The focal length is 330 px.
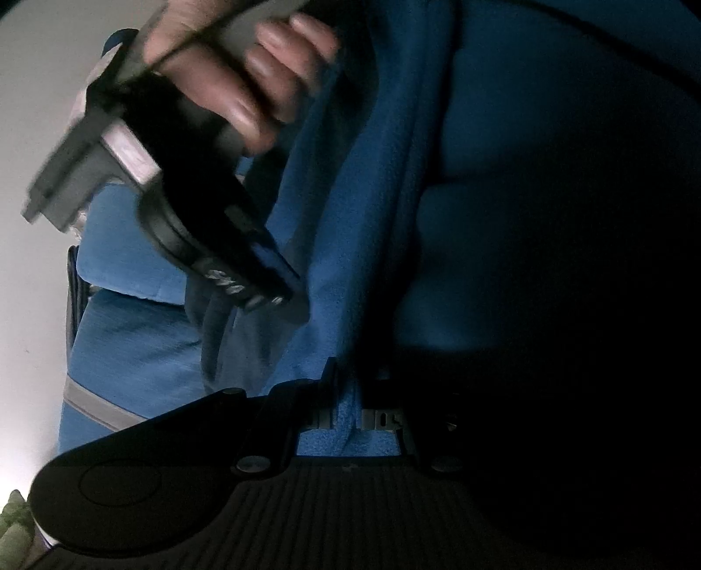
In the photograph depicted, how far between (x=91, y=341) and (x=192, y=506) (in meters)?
0.49

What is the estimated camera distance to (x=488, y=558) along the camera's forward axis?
0.111 ft

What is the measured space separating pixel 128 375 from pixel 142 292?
123mm

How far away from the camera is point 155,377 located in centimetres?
37.2

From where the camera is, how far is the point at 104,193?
1.281 feet

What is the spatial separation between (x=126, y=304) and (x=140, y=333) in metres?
0.06

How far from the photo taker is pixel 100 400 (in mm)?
350

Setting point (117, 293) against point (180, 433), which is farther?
point (117, 293)

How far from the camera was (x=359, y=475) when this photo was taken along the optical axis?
5.7 cm

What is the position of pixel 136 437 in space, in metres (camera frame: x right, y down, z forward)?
(-0.053, 0.035, 0.062)

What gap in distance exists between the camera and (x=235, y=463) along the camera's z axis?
0.06 meters

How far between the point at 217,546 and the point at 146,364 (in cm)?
42.9

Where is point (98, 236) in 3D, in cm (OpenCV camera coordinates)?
(-39.9, -9.3, 39.2)

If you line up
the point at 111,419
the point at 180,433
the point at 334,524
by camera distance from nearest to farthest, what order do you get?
the point at 334,524 < the point at 180,433 < the point at 111,419

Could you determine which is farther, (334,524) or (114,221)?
(114,221)

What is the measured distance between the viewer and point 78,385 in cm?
35.0

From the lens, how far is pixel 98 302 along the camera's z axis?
403 millimetres

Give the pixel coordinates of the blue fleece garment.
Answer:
(351, 211)
